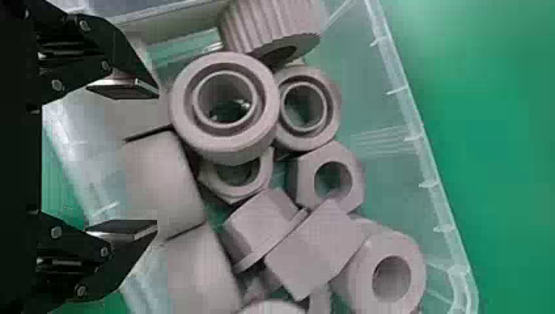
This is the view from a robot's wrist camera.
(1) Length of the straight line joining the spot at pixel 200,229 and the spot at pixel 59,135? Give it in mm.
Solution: Straight line: 140 mm.
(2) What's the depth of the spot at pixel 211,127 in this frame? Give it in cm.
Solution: Roughly 24.9 cm.
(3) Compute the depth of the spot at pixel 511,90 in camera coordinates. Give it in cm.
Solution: I'd say 51.1 cm.
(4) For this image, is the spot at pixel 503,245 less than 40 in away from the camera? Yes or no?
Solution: Yes.
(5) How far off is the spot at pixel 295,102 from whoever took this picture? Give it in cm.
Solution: I'd estimate 38.2 cm.
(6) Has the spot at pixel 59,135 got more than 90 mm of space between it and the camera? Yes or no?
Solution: Yes.
